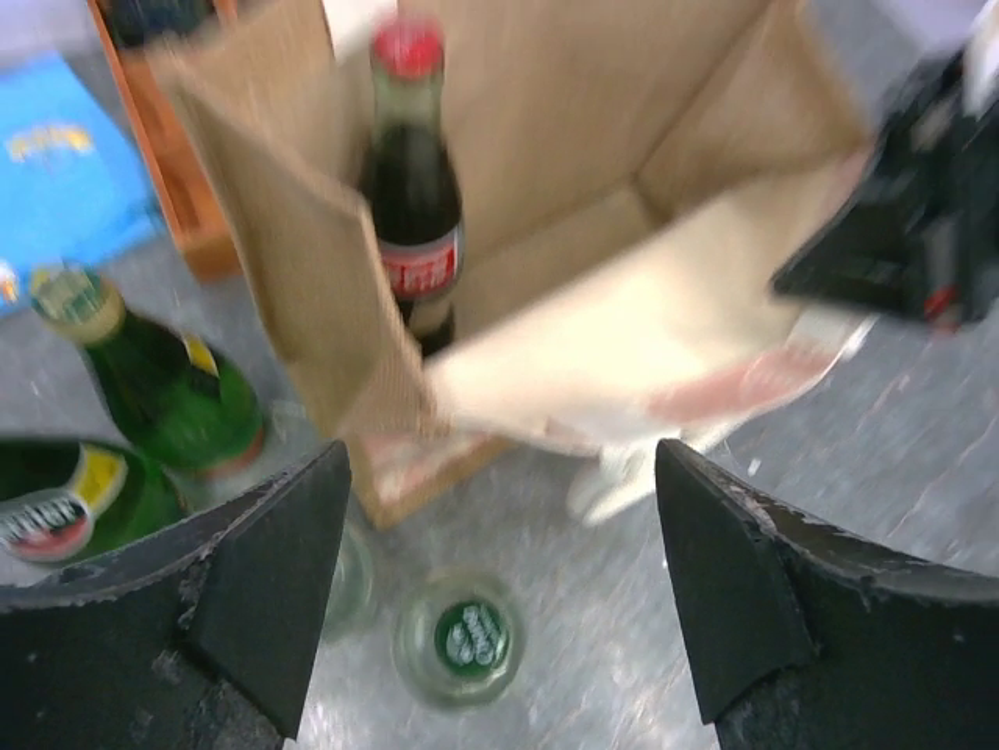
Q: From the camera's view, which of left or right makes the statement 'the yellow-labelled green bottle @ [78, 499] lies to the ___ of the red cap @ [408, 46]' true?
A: left
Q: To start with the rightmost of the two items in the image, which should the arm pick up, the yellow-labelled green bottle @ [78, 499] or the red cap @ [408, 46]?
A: the red cap
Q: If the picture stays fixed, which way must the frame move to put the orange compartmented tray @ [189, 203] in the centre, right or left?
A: left
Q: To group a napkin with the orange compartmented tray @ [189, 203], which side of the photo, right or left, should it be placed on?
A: left
